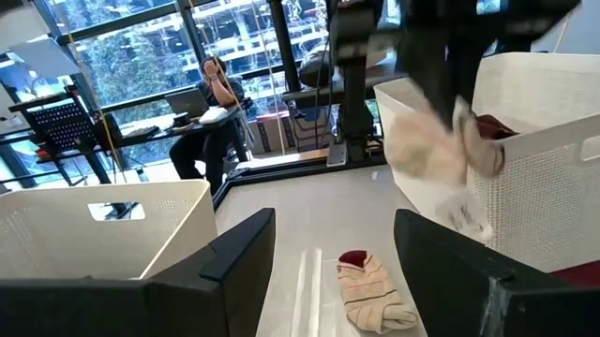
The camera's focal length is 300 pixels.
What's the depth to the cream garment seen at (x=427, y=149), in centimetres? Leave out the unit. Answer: 26.7
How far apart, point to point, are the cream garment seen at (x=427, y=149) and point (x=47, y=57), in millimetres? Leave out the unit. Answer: 3895
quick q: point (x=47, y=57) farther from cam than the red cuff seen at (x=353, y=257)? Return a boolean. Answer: True
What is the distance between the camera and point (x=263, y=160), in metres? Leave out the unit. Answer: 0.950
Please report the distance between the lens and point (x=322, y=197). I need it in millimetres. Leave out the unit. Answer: 688
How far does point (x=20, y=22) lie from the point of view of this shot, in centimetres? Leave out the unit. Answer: 300.9
